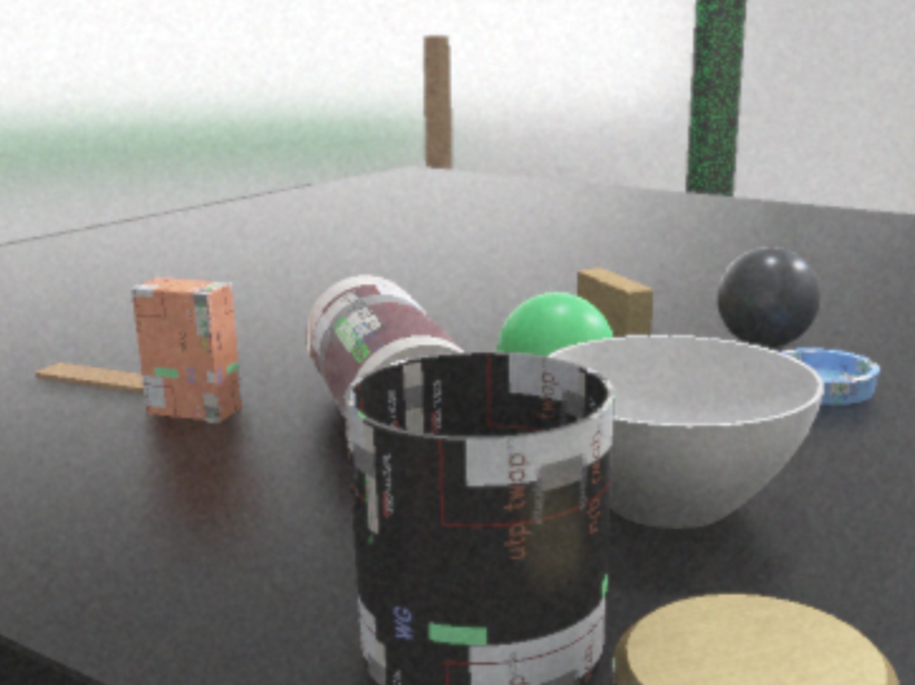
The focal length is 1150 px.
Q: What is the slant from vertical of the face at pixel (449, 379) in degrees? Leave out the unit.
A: 0
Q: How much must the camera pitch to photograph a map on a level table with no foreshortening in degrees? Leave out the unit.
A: 73
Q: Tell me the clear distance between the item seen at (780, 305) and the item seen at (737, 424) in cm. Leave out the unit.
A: 17
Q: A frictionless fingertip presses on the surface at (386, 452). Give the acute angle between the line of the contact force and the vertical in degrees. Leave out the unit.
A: 90
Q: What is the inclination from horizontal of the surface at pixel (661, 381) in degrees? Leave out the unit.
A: 66
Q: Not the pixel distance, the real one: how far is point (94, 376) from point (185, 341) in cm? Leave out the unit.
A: 11
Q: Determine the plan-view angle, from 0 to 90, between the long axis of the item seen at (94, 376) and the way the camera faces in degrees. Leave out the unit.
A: 65
